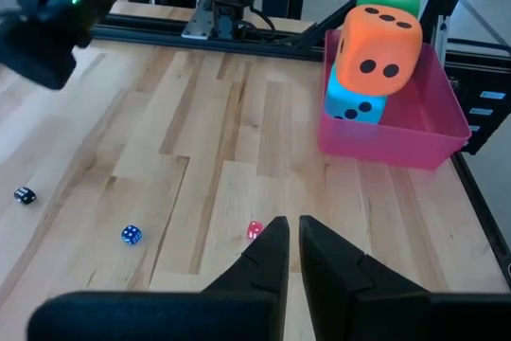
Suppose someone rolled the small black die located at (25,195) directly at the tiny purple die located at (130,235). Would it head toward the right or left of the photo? Right
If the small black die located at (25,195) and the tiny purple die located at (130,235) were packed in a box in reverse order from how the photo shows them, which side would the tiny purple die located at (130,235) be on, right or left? Left
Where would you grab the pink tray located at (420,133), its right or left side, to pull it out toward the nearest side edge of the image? Right
